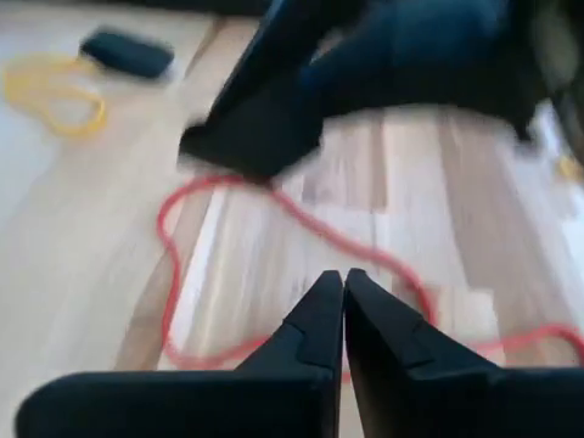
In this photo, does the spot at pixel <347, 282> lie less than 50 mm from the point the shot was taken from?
No
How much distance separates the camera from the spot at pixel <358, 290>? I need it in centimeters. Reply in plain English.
The estimated depth of the spot at pixel <358, 290> from the camera is 8.8 cm.
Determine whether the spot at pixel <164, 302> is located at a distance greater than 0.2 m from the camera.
No
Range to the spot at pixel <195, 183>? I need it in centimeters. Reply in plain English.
The spot at pixel <195, 183> appears at a camera distance of 19.9 cm.
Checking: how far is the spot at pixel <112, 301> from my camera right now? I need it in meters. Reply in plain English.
Along the camera's viewing axis, the spot at pixel <112, 301> is 0.158 m out.
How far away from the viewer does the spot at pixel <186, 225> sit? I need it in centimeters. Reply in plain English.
Seen from the camera, the spot at pixel <186, 225> lies at a depth of 18.2 cm.
